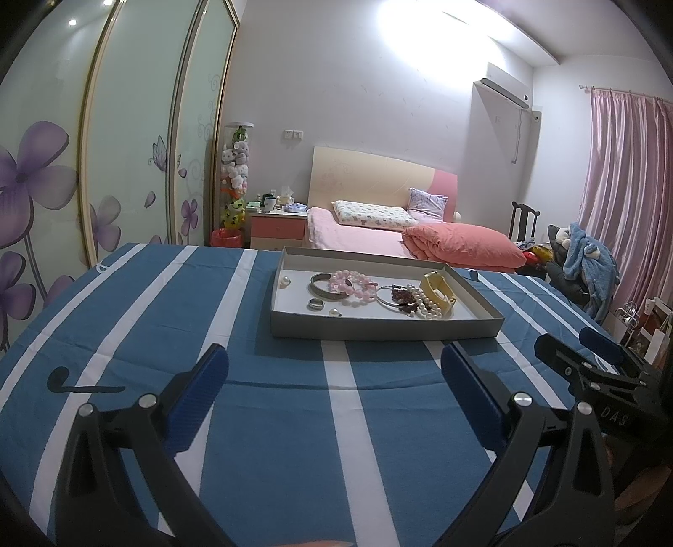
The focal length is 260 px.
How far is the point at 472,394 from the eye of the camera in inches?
3.03

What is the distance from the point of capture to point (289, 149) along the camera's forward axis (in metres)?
2.054

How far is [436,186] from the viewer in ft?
7.590

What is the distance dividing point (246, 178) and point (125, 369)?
2070 mm

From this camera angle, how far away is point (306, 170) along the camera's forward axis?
216.1cm

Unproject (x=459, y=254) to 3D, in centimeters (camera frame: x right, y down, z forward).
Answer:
(66.0, -10.6, 127.1)

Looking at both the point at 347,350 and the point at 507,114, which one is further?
the point at 507,114

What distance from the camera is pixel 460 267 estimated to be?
1.319 meters

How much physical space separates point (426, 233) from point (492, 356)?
49.09 inches

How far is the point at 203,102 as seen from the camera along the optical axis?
4.602 feet

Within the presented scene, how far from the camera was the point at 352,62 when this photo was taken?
5.794ft

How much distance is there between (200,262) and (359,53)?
2.446 meters

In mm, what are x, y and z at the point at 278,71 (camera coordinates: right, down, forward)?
(-506, -1784, 1717)

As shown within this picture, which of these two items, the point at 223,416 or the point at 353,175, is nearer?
the point at 223,416

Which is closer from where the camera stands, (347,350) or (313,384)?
(313,384)

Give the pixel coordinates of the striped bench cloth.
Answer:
[274, 442]

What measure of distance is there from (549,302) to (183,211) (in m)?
1.932

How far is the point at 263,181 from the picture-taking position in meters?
2.137
